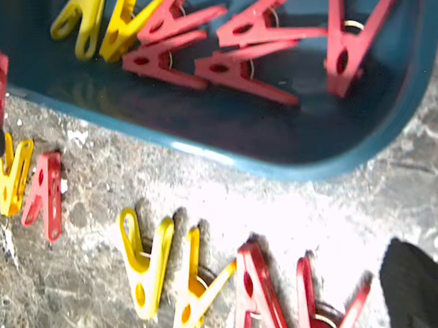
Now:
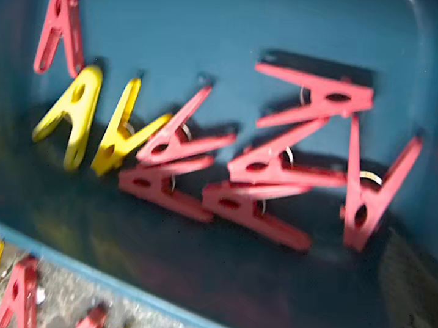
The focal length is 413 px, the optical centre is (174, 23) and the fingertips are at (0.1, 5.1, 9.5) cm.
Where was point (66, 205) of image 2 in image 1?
[81, 83]
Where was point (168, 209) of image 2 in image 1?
[166, 82]
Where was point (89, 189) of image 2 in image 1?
[99, 72]
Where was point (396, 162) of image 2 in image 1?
[377, 6]
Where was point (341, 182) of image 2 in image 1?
[324, 32]
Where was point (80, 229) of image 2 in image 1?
[93, 98]
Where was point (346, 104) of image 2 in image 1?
out of view
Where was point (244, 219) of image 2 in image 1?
[234, 82]
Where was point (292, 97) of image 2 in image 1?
out of view
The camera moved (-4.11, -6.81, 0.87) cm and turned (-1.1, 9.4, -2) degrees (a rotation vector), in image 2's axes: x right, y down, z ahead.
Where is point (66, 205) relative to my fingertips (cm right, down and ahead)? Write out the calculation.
Match in image 1: (81, 83)
Lens distortion: small
Corrected for the turn = (81, 83) rotated by (1.1, -9.4, 2) degrees = (5, 73)
Shift in y = 73 - 205 = -132 px
Pixels from centre = 73 - 23 = 50 px
Depth = (focal length · move down - pixels from centre · move ahead) / shift = (413 · (-6.81) - 50 · 0.87) / (-132) = (-2812.53 - 43.5) / (-132) = -2856.03 / (-132) = 21.6 cm
Right of the camera ≈ -5.6 cm
Down from the camera ≈ 8.9 cm
From the fingertips = (right, down, depth) - fingertips = (-5.6, 8.9, 21.6) - (0.1, 5.1, 9.5) = (-5.7, 3.8, 12.1) cm
Between the fingers? no
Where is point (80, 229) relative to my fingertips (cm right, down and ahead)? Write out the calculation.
Match in image 1: (93, 98)
Lens distortion: small
Corrected for the turn = (93, 98) rotated by (1.1, -9.4, 2) degrees = (17, 89)
Shift in y = 89 - 229 = -140 px
Pixels from centre = 89 - 23 = 66 px
Depth = (focal length · move down - pixels from centre · move ahead) / shift = (413 · (-6.81) - 66 · 0.87) / (-140) = (-2812.53 - 57.42) / (-140) = -2869.95 / (-140) = 20.5 cm
Right of the camera ≈ -4.7 cm
Down from the camera ≈ 9.5 cm
From the fingertips = (right, down, depth) - fingertips = (-4.7, 9.5, 20.5) - (0.1, 5.1, 9.5) = (-4.8, 4.4, 11.0) cm
Between the fingers? no
